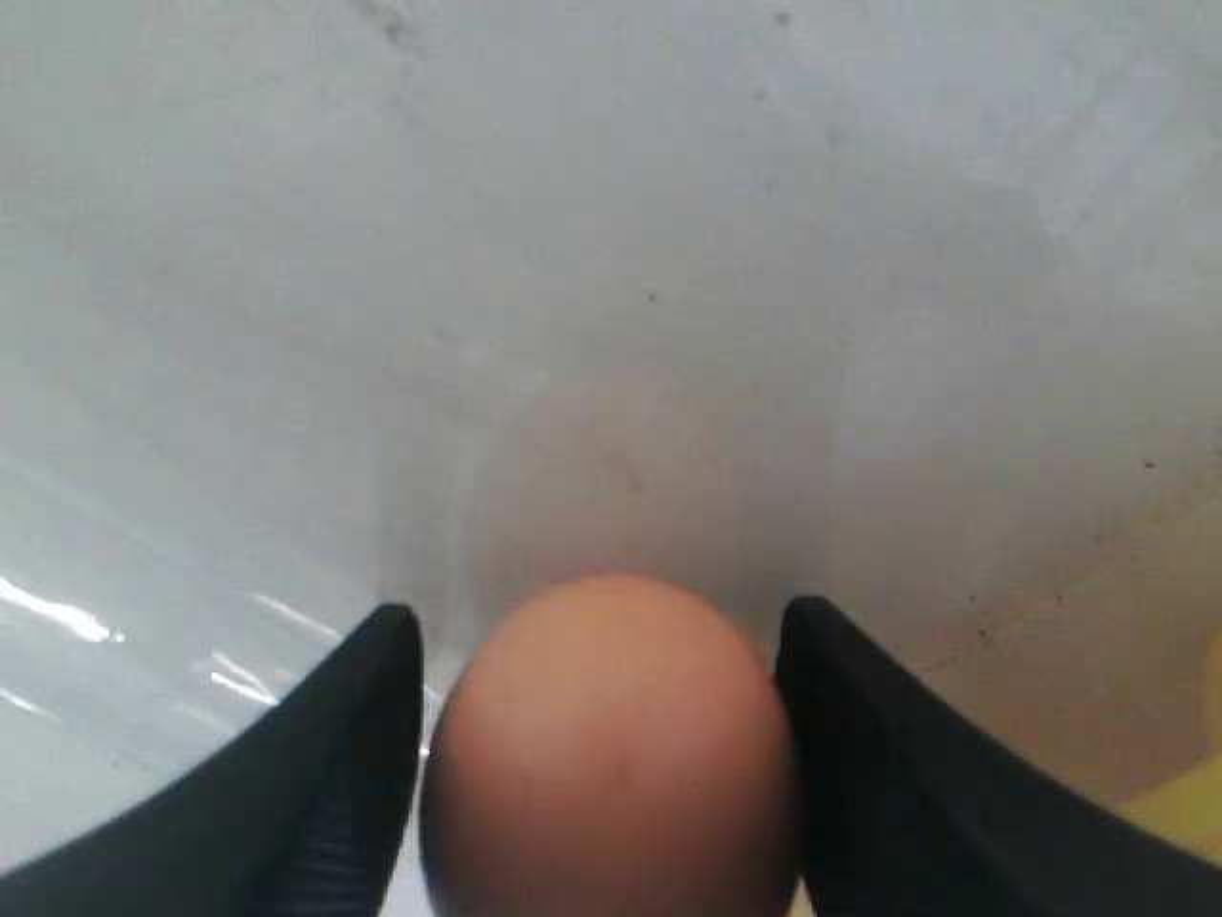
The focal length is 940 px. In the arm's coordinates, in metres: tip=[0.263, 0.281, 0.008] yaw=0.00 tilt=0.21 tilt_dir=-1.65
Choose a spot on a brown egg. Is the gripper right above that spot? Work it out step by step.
Brown egg: at (606, 755)
Spot straight below the gripper: (604, 660)
Error right in the image ~ 0.001 m
Error up in the image ~ 0.013 m (measured in the arm's xy plane; from this camera angle, the point appears below the landing spot)
Image right, in the arm's axes = (cos(yaw), sin(yaw)) = (cos(0.00), sin(0.00)) = (1.000, 0.000)
Image up, in the arm's axes = (-sin(yaw), cos(yaw)) = (0.000, 1.000)
Move = error right * image right + error up * image up = 0.001 * (1.000, 0.000) + 0.013 * (0.000, 1.000) = (0.001, 0.013) m
Target = tip + move = (0.263, 0.281) + (0.001, 0.013) = (0.264, 0.294) m
Distance to move = sqrt(0.001**2 + 0.013**2) = 0.013 m
Lined up (within 0.02 m)? 0.013 < 0.02, so yes
